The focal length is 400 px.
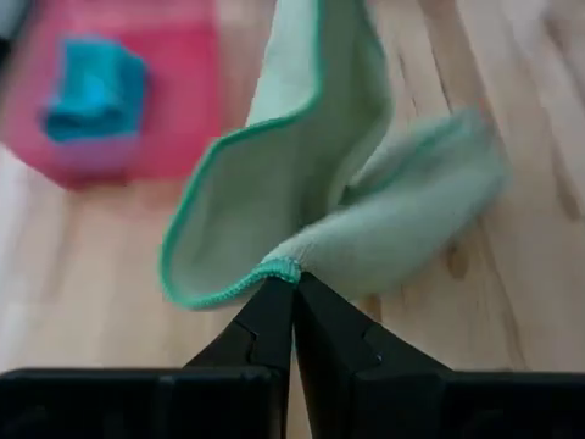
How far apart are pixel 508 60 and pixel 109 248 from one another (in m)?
0.453

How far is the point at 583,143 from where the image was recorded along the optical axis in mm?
387

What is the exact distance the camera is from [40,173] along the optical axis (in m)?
0.371

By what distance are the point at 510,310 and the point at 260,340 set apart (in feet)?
0.986

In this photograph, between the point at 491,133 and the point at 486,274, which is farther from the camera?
the point at 491,133

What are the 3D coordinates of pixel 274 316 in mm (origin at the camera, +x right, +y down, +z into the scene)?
(-4, 19, 76)

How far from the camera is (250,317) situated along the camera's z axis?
2.95 inches

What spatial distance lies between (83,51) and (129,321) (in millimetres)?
281

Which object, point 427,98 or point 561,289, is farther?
point 427,98

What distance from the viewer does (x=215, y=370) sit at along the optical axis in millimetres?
35

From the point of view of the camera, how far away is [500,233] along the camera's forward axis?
13.43 inches

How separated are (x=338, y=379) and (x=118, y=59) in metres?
0.423

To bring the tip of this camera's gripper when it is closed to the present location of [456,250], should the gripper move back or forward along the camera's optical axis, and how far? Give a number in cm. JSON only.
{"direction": "forward", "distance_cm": 22.3}

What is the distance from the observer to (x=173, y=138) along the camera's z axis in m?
0.323

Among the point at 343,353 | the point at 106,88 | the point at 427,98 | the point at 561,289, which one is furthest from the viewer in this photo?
the point at 427,98

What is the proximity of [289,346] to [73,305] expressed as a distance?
303 millimetres

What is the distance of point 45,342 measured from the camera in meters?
0.293

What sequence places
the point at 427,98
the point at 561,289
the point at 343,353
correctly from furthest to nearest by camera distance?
1. the point at 427,98
2. the point at 561,289
3. the point at 343,353

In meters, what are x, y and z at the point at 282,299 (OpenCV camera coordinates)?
(-0.002, 0.017, 0.085)

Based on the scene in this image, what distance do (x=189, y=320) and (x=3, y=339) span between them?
15.0 cm

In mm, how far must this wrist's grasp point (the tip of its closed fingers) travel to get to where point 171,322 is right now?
224

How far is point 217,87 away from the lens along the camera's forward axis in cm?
42.6

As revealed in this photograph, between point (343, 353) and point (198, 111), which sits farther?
point (198, 111)

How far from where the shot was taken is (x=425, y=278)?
321 millimetres

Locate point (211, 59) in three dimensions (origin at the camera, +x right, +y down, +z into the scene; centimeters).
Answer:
(-9.4, -18.4, 44.8)

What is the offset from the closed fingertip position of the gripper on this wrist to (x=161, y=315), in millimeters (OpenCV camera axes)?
(-106, 56, 195)

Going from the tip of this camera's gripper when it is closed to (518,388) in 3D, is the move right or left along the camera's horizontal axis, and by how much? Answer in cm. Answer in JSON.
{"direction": "right", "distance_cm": 1.8}
